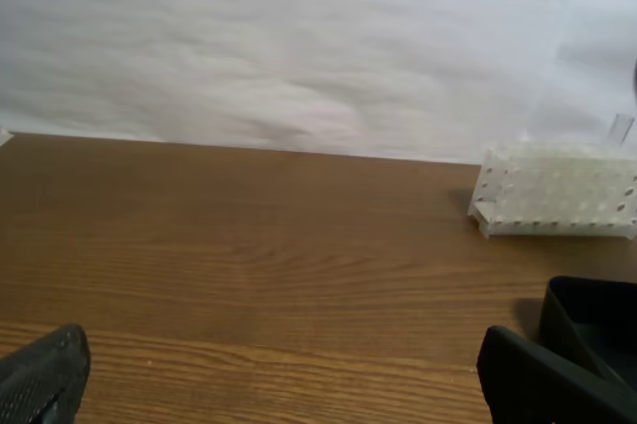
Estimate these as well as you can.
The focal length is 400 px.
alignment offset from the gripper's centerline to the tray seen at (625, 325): right by 272 mm / down by 162 mm
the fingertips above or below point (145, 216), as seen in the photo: below
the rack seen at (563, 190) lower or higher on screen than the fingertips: higher
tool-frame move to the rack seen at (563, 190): right by 279 mm / down by 104 mm / forward by 331 mm
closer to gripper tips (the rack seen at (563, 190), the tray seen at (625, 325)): tray
